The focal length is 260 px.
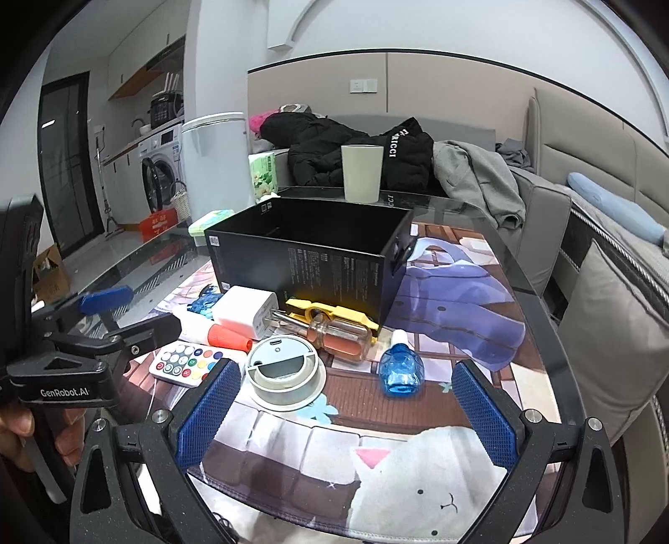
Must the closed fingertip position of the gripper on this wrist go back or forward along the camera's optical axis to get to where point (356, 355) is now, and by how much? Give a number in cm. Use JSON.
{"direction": "forward", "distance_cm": 4.1}

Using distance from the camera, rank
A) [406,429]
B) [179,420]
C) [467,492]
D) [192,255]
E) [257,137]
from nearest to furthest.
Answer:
[179,420] < [467,492] < [406,429] < [192,255] < [257,137]

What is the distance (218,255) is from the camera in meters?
0.221

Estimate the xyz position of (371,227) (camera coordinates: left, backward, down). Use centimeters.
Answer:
(-2.7, -27.2, -6.8)

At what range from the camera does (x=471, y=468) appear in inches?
4.23

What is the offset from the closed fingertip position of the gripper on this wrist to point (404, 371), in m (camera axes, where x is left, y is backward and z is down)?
(-0.037, -0.030, 0.017)

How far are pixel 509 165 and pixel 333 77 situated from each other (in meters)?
1.169

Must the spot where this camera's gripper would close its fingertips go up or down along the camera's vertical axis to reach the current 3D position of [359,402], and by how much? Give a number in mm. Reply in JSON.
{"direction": "down", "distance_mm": 35}

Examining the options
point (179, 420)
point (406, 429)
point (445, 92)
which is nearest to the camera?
point (179, 420)

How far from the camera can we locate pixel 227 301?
19.7 cm

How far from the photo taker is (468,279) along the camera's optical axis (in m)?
0.274

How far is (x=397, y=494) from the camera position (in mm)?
101

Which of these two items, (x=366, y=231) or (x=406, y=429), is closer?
(x=406, y=429)

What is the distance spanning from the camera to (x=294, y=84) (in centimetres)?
128.7

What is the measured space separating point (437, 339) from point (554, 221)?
86.0cm

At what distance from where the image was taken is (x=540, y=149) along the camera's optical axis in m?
0.926

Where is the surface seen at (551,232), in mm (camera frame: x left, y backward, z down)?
(-739, -692, -210)

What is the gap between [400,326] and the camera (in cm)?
21.3

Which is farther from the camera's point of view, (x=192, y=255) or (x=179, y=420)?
(x=192, y=255)

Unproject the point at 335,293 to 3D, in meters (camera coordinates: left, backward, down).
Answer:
(0.008, -0.189, 0.002)

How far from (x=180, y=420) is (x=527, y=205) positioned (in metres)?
1.004

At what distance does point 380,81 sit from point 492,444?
1706 mm

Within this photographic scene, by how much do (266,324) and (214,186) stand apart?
0.349 metres

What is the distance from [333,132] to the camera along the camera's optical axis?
3.565 ft

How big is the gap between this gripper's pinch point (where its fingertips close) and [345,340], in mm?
42

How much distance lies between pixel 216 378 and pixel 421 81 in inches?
65.81

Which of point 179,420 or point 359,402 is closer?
point 179,420
